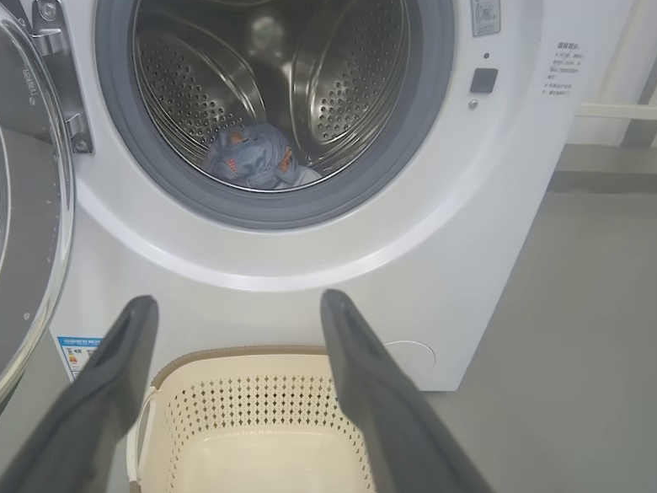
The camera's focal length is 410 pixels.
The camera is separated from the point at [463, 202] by 43.9 centimeters.
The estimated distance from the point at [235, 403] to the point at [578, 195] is 116.3 centimeters.
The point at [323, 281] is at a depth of 47.5 centimeters.
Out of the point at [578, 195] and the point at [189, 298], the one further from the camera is the point at [578, 195].
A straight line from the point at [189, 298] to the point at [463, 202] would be 31.0 centimeters long.
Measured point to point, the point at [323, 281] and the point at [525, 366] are 40.2 centimeters apart.
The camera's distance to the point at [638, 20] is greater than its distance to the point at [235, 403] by 64.1 centimeters.
